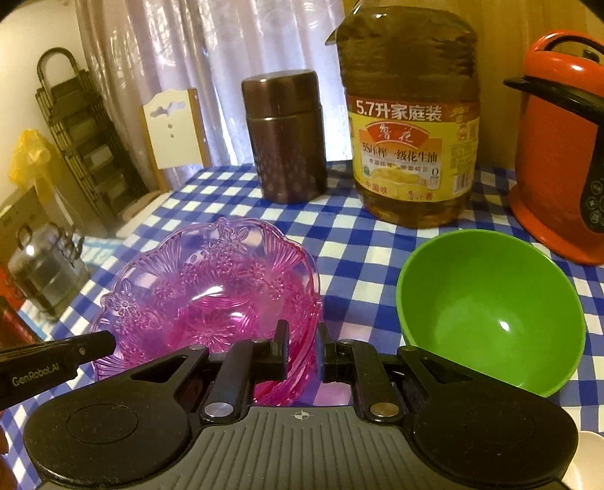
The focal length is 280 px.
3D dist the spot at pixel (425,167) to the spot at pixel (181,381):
29.5 cm.
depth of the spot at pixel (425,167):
27.1 cm.
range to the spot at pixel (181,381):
6.5 cm.
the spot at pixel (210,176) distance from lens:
54.9 cm.
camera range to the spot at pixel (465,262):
21.2 cm.
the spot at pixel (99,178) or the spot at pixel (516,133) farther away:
The spot at pixel (99,178).
